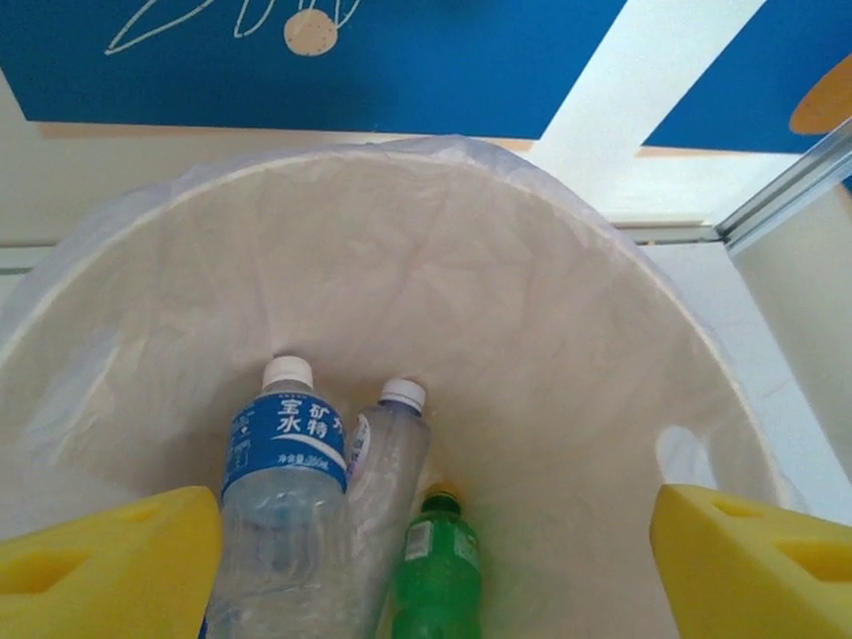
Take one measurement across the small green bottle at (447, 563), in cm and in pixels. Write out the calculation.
Physical span ≈ 5.4 cm
Edge pixels: (402, 562), (480, 565)
Span in the image = sqrt((480 - 402)^2 + (565 - 562)^2) = 78 px
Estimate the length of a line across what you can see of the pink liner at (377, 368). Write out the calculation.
Physical span ≈ 26.0 cm
Edge pixels: (13, 294), (766, 447)
Span in the image = sqrt((766 - 13)^2 + (447 - 294)^2) = 768 px
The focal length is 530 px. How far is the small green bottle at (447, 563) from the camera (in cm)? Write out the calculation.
Depth = focal length * physical span / span in the image = 530 * 5.4 / 78 = 36.7 cm
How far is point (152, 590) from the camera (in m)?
0.073
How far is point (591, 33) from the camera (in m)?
0.404
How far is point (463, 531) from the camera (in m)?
0.371
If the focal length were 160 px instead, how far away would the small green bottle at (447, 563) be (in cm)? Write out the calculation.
Depth = focal length * physical span / span in the image = 160 * 5.4 / 78 = 11.1 cm
